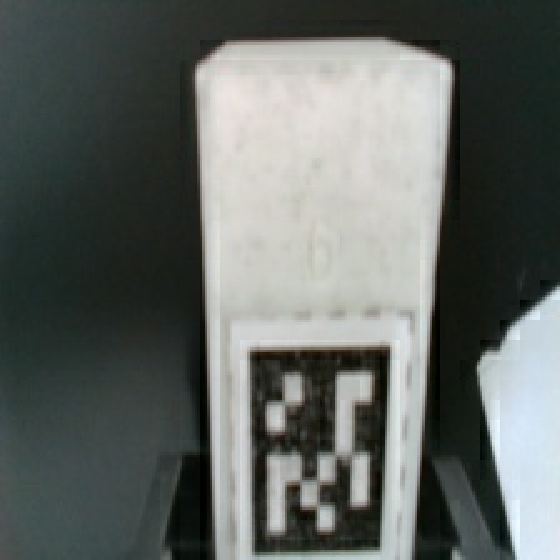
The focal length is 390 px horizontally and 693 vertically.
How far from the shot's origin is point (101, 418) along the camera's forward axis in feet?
0.293

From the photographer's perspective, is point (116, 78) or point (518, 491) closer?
point (116, 78)

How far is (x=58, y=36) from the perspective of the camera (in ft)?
0.241

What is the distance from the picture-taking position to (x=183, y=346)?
87 millimetres

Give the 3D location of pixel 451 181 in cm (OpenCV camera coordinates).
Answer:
(3.4, -1.1, 8.1)

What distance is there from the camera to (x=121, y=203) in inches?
3.15

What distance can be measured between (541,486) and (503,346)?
0.025 m

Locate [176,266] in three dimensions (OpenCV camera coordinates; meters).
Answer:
(-0.023, -0.001, 0.083)

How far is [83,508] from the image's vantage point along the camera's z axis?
9.4cm

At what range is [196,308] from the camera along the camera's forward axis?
0.085m

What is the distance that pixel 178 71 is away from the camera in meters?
0.075

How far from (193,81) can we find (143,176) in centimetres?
1.5

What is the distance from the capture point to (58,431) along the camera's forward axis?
3.53 inches

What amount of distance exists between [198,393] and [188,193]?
0.026 metres

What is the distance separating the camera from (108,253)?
0.269 feet

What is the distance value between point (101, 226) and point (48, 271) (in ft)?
0.042

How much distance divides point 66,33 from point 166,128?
0.065 feet

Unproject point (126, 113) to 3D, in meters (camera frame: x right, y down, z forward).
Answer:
(-0.030, -0.018, 0.077)
